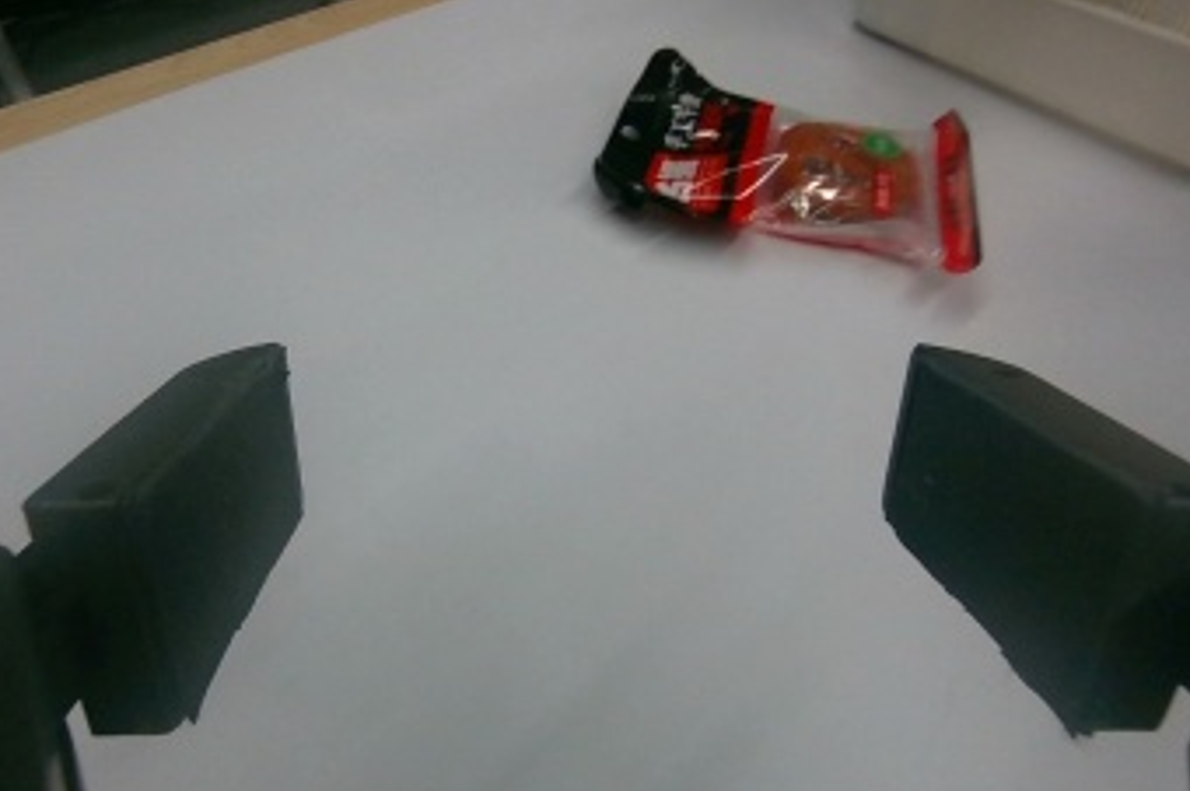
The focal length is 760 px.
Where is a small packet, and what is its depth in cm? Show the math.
Pixel: (719, 155)
Edge pixels: (619, 122), (972, 193)
Apparent span = √((972 - 619)² + (193 - 122)²) = 360 px
Physical span ≈ 15.1 cm
Depth = focal length · physical span / apparent span = 760 · 15.1 / 360 = 31.9 cm
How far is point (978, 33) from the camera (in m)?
0.378
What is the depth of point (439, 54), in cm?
39.9
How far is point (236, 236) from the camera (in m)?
0.303
